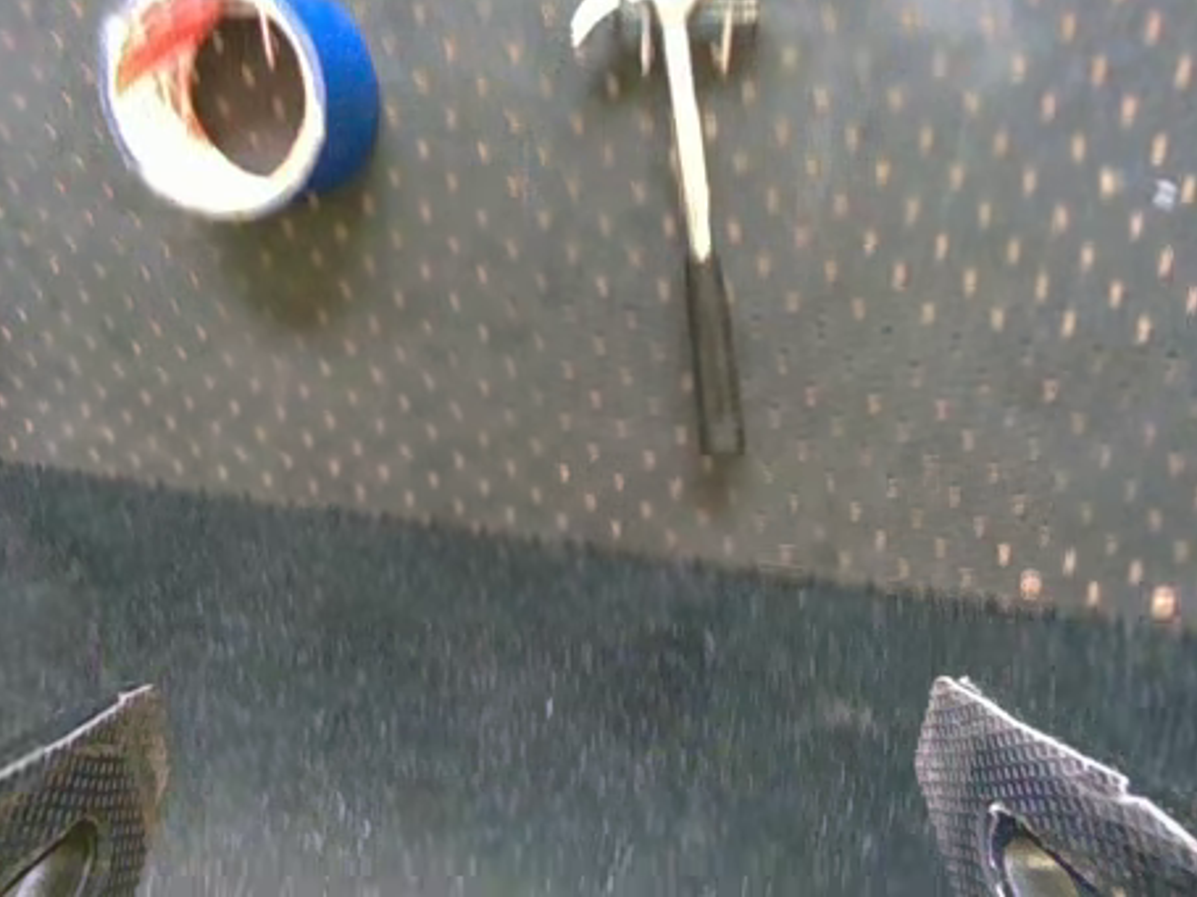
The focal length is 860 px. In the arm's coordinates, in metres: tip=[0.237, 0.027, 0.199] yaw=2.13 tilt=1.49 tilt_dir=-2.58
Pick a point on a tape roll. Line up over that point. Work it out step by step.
Tape roll: at (190, 172)
Going straight down, the gripper lands: below the image
Offset right in the image ≈ -0.150 m
Offset up in the image ≈ 0.280 m
Image right, in the arm's axes = (cos(yaw), sin(yaw)) = (cos(2.13), sin(2.13)) = (-0.531, 0.848)
Image up, in the arm's axes = (-sin(yaw), cos(yaw)) = (-0.848, -0.531)
Move = offset right × image right + offset up × image up = -0.150 × (-0.531, 0.848) + 0.280 × (-0.848, -0.531) = (-0.158, -0.276) m
Goal = tip + move = (0.237, 0.027) + (-0.158, -0.276) = (0.079, -0.249) m
Length of the move = √((-0.158)² + (-0.276)²) = 0.318 m
Already lined up (within 0.02 m)? 0.318 ≥ 0.02, so no
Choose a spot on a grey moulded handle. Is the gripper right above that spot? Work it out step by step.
Grey moulded handle: at (703, 277)
Going straight down, the gripper lands: below the image
Offset right in the image ≈ 0.059 m
Offset up in the image ≈ 0.266 m
Image right, in the arm's axes = (cos(yaw), sin(yaw)) = (cos(2.13), sin(2.13)) = (-0.531, 0.848)
Image up, in the arm's axes = (-sin(yaw), cos(yaw)) = (-0.848, -0.531)
Move = offset right × image right + offset up × image up = 0.059 × (-0.531, 0.848) + 0.266 × (-0.848, -0.531) = (-0.257, -0.091) m
Goal = tip + move = (0.237, 0.027) + (-0.257, -0.091) = (-0.020, -0.064) m
Length of the move = √((-0.257)² + (-0.091)²) = 0.273 m
Lined up (within 0.02 m)? 0.273 ≥ 0.02, so no
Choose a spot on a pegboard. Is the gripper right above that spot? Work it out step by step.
Pegboard: at (1050, 143)
Going straight down, the gripper lands: below the image
Offset right in the image ≈ 0.177 m
Offset up in the image ≈ 0.253 m
Image right, in the arm's axes = (cos(yaw), sin(yaw)) = (cos(2.13), sin(2.13)) = (-0.531, 0.848)
Image up, in the arm's axes = (-sin(yaw), cos(yaw)) = (-0.848, -0.531)
Move = offset right × image right + offset up × image up = 0.177 × (-0.531, 0.848) + 0.253 × (-0.848, -0.531) = (-0.309, 0.016) m
Goal = tip + move = (0.237, 0.027) + (-0.309, 0.016) = (-0.072, 0.043) m
Length of the move = √((-0.309)² + 0.016²) = 0.309 m
Lined up (within 0.02 m)? 0.309 ≥ 0.02, so no
